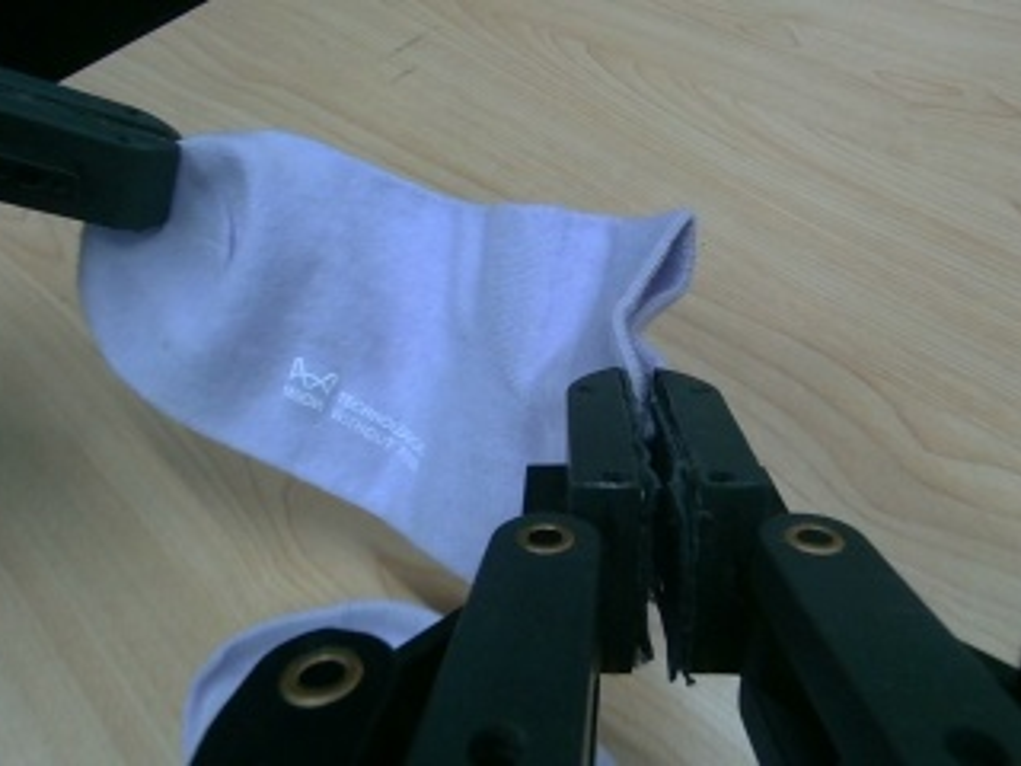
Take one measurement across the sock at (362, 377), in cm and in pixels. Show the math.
Physical size ~ 8.0 cm
Opposite edges: (340, 496), (401, 180)
Size in pixels = sqrt((401 - 340)**2 + (496 - 180)**2) = 322 px
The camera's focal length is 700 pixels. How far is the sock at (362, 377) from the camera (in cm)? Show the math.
Distance from the camera = focal length * physical size / size in pixels = 700 * 8.0 / 322 = 17.4 cm
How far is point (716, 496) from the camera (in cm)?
7.3
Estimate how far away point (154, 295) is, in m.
0.169
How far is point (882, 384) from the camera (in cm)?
20.9
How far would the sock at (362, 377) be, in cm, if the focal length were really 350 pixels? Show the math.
Distance from the camera = focal length * physical size / size in pixels = 350 * 8.0 / 322 = 8.7 cm
